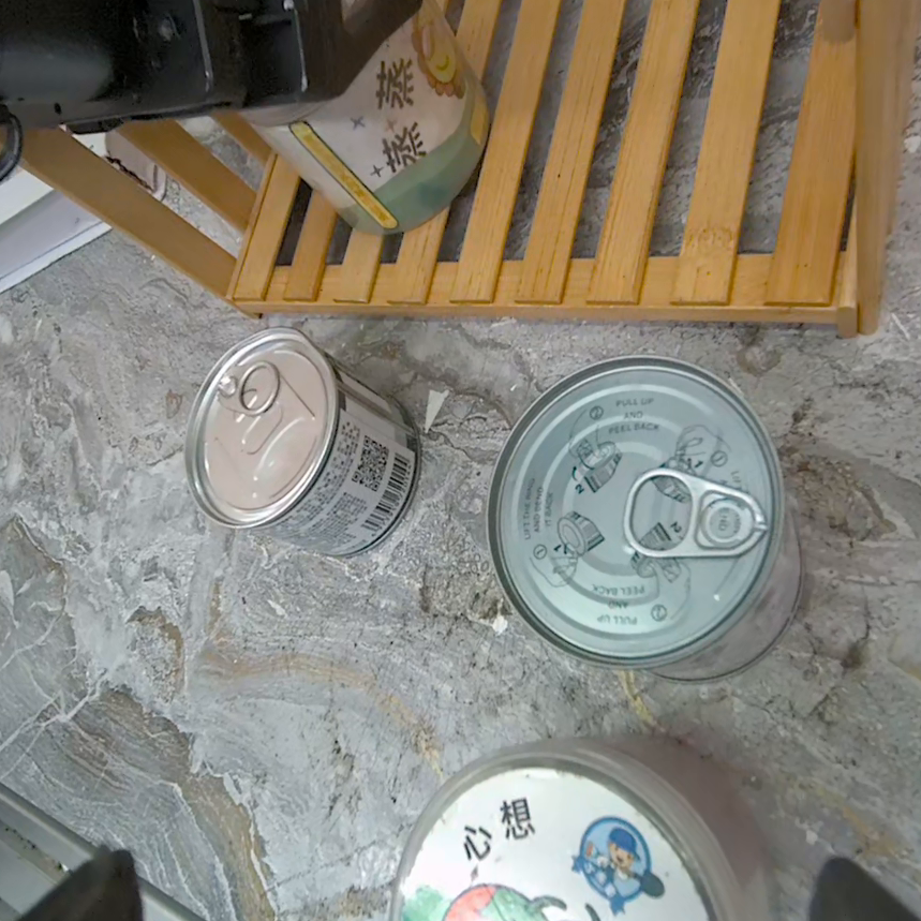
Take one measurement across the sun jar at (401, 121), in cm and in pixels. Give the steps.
Actual size ≈ 7.9 cm
Edges: (310, 184), (474, 72)
Apparent size = sqrt((474 - 310)^2 + (184 - 72)^2) = 199 px
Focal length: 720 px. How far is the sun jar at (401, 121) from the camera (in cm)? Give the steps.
Distance from the camera = focal length * actual size / apparent size = 720 * 7.9 / 199 = 28.6 cm
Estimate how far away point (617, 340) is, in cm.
28.5
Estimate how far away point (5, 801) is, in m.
0.387
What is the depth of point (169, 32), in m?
0.184
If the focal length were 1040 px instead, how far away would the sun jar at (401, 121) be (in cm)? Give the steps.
Distance from the camera = focal length * actual size / apparent size = 1040 * 7.9 / 199 = 41.3 cm
